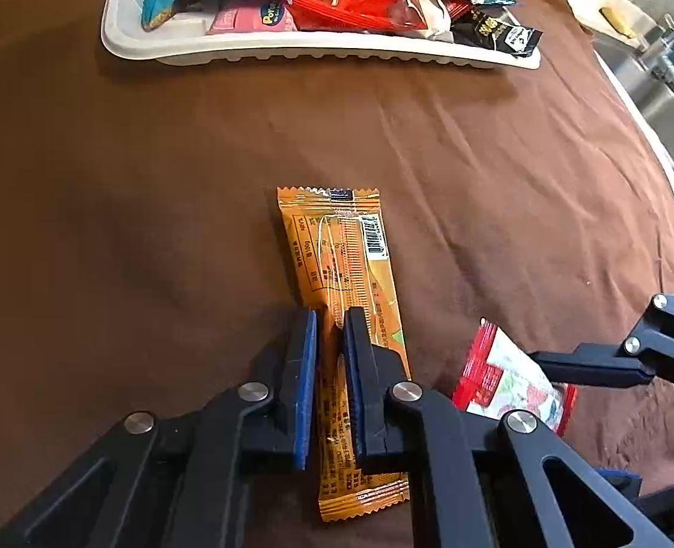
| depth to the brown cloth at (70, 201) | 4.7 inches. |
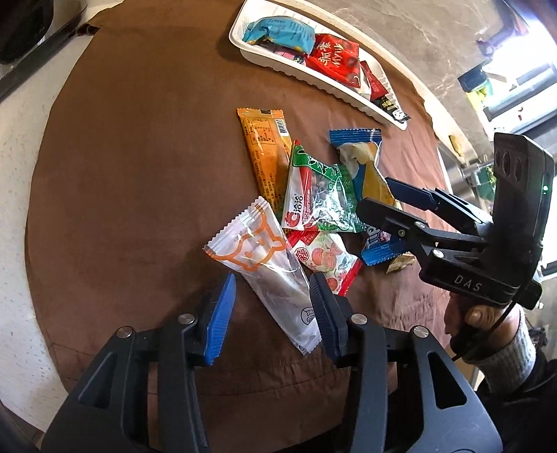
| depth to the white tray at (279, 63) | 7.3 inches. |
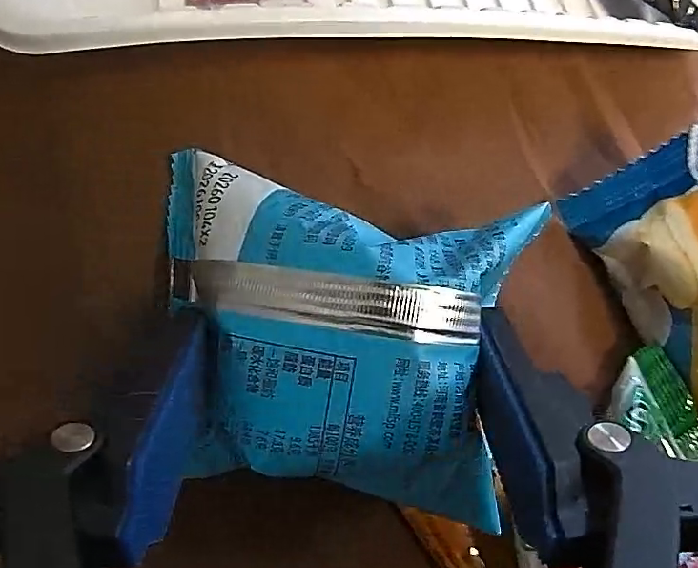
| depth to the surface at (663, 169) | 6.1 inches. |
